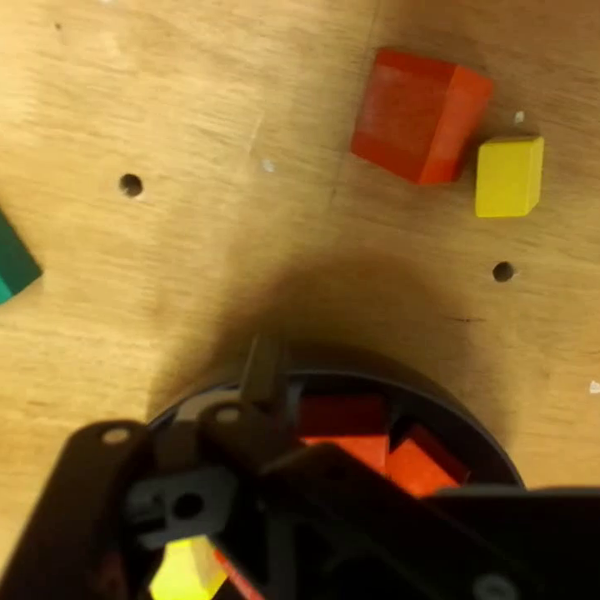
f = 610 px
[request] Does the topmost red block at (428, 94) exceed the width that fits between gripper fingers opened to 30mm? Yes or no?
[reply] Yes.
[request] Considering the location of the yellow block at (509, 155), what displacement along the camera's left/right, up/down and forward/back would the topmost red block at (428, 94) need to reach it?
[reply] 33mm right; 15mm down; 21mm forward.
